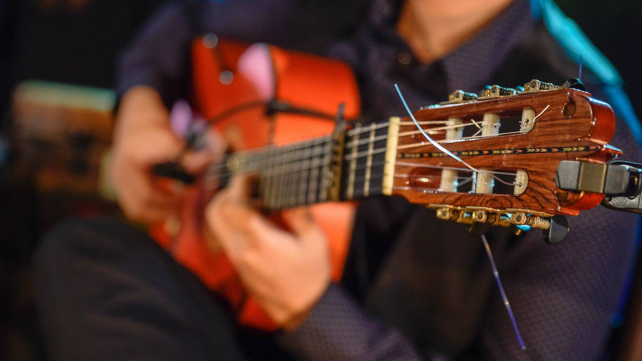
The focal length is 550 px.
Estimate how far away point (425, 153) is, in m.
0.351
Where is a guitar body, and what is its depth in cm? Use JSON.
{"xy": [260, 133], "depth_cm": 56.9}
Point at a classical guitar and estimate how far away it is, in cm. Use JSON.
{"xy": [378, 156], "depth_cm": 38.6}
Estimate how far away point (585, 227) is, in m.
0.369
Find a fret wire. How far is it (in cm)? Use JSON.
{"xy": [353, 165], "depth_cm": 41.3}
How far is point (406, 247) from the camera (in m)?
0.489
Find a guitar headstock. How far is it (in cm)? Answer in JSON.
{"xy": [501, 153], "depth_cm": 31.2}
